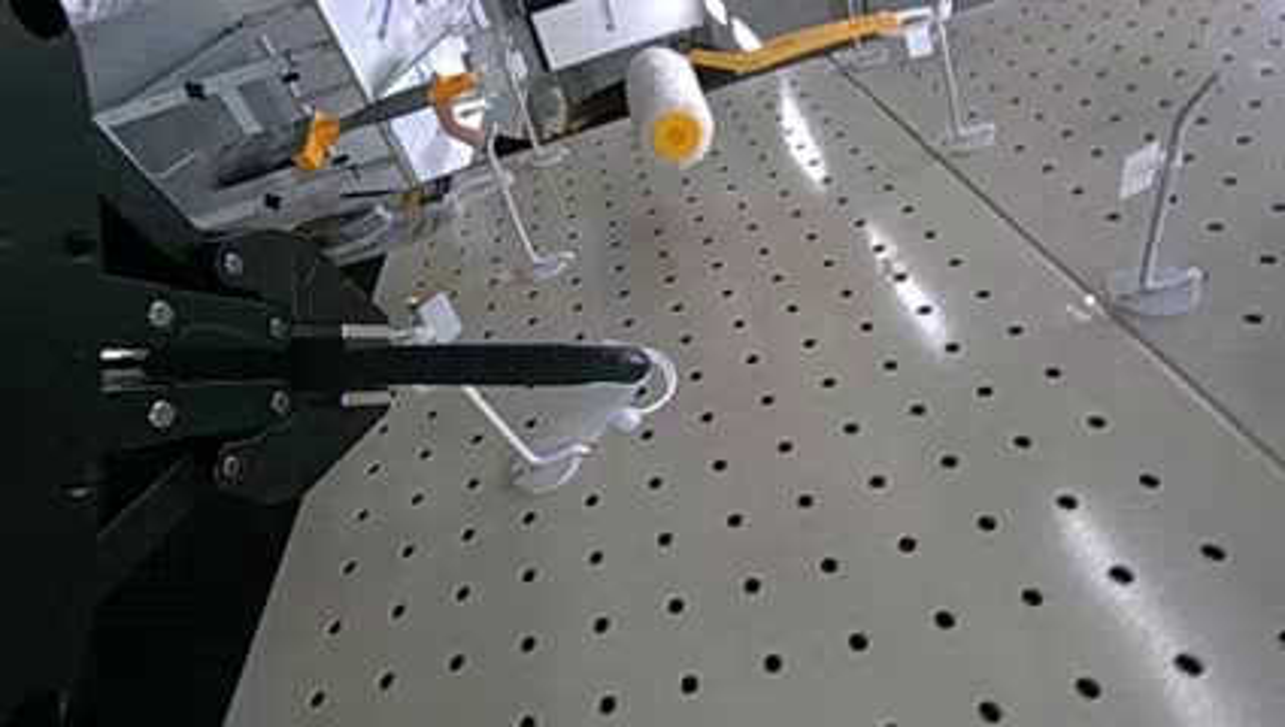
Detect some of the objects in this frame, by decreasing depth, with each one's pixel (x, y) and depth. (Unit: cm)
- metal pegboard hook: [540, 156]; 58.1 cm
- metal pegboard hook: [859, 56]; 57.1 cm
- orange black hand tool: [307, 143]; 53.1 cm
- metal pegboard hook: [537, 268]; 44.6 cm
- metal pegboard hook: [962, 137]; 42.5 cm
- white paint roller: [668, 107]; 33.8 cm
- metal pegboard hook: [1144, 289]; 29.2 cm

